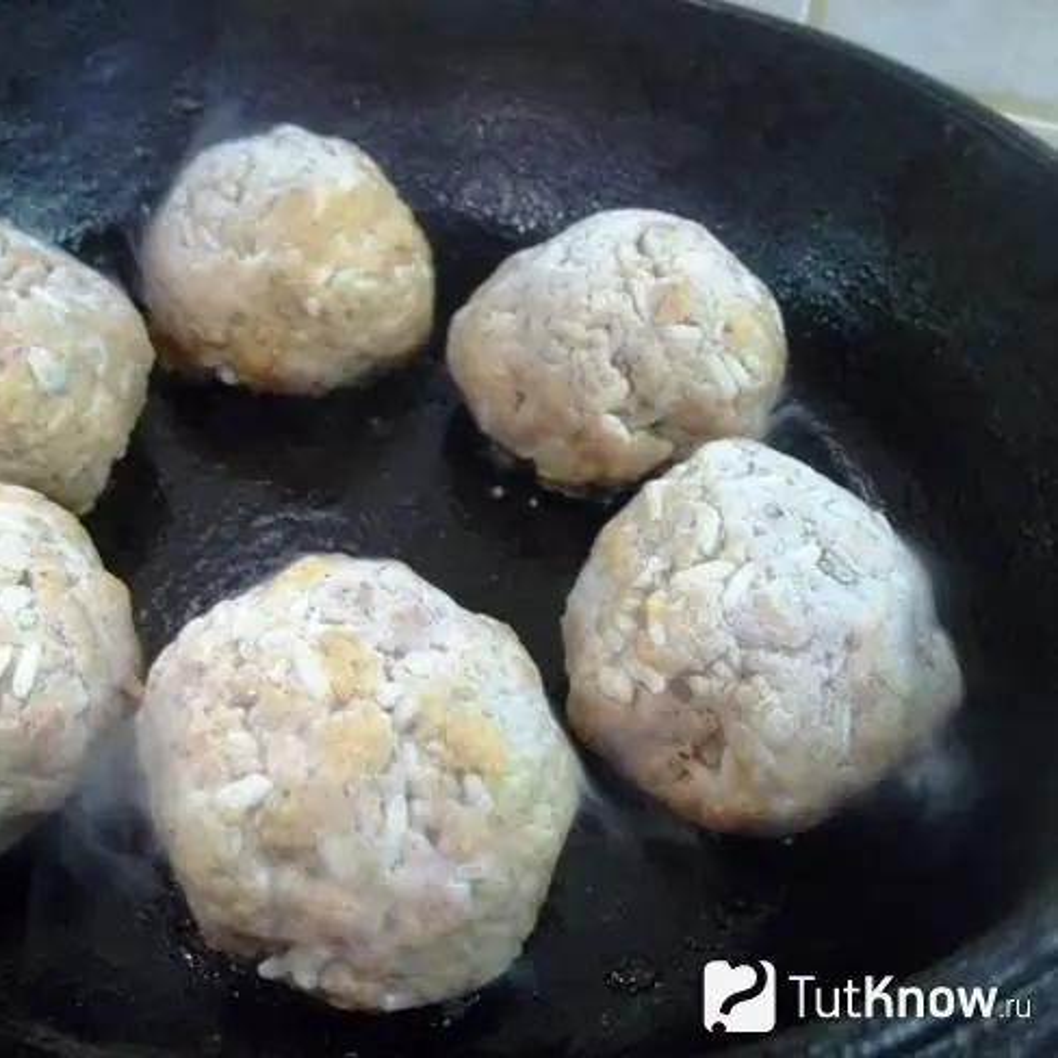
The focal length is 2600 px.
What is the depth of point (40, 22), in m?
0.48
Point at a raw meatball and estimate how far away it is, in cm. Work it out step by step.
Position in the image: (358, 781)
Opposite edges: (233, 599), (488, 981)
Span in the image = √((488 - 233)² + (981 - 599)²) = 459 px
Actual span ≈ 6.3 cm
Depth = focal length × actual span / span in the image = 2600 × 6.3 / 459 = 35.7 cm
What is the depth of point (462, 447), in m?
0.45
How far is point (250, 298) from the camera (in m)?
0.44
